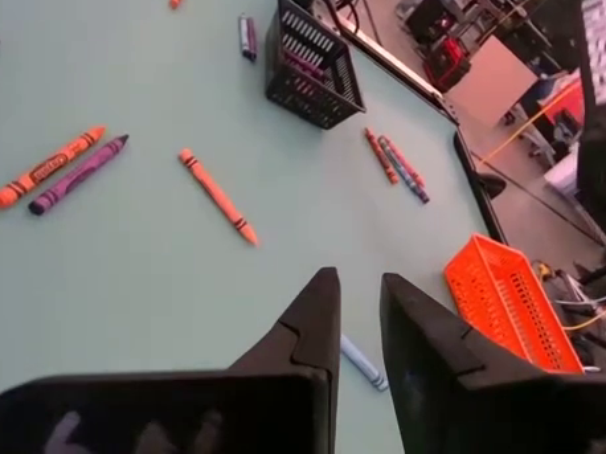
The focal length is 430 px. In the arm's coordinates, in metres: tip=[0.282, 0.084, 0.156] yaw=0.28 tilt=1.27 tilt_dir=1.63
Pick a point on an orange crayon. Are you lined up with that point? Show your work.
Orange crayon: pixel (12, 191)
Where the gripper would land if lowered straight down: below the image
Error right in the image ≈ -0.115 m
Error up in the image ≈ 0.106 m
Image right, in the arm's axes = (cos(yaw), sin(yaw)) = (cos(0.28), sin(0.28)) = (0.961, 0.276)
Image up, in the arm's axes = (-sin(yaw), cos(yaw)) = (-0.276, 0.961)
Move = error right × image right + error up × image up = -0.115 × (0.961, 0.276) + 0.106 × (-0.276, 0.961) = (-0.140, 0.070) m
Target = tip + move = (0.282, 0.084) + (-0.140, 0.070) = (0.142, 0.154) m
Distance to move = √((-0.140)² + 0.070²) = 0.157 m
Lined up (within 0.02 m)? 0.157 ≥ 0.02, so no
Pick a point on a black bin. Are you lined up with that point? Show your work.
Black bin: pixel (312, 85)
Where the gripper would land if lowered straight down: below the image
Error right in the image ≈ 0.039 m
Error up in the image ≈ 0.355 m
Image right, in the arm's axes = (cos(yaw), sin(yaw)) = (cos(0.28), sin(0.28)) = (0.961, 0.276)
Image up, in the arm's axes = (-sin(yaw), cos(yaw)) = (-0.276, 0.961)
Move = error right × image right + error up × image up = 0.039 × (0.961, 0.276) + 0.355 × (-0.276, 0.961) = (-0.061, 0.352) m
Target = tip + move = (0.282, 0.084) + (-0.061, 0.352) = (0.221, 0.436) m
Distance to move = √((-0.061)² + 0.352²) = 0.357 m
Lined up (within 0.02 m)? 0.357 ≥ 0.02, so no
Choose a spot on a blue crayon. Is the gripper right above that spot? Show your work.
Blue crayon: pixel (353, 355)
Where the gripper would land if lowered straight down: below the image
Error right in the image ≈ 0.115 m
Error up in the image ≈ 0.094 m
Image right, in the arm's axes = (cos(yaw), sin(yaw)) = (cos(0.28), sin(0.28)) = (0.961, 0.276)
Image up, in the arm's axes = (-sin(yaw), cos(yaw)) = (-0.276, 0.961)
Move = error right × image right + error up × image up = 0.115 × (0.961, 0.276) + 0.094 × (-0.276, 0.961) = (0.085, 0.122) m
Target = tip + move = (0.282, 0.084) + (0.085, 0.122) = (0.367, 0.206) m
Distance to move = √(0.085² + 0.122²) = 0.149 m
Lined up (within 0.02 m)? 0.149 ≥ 0.02, so no
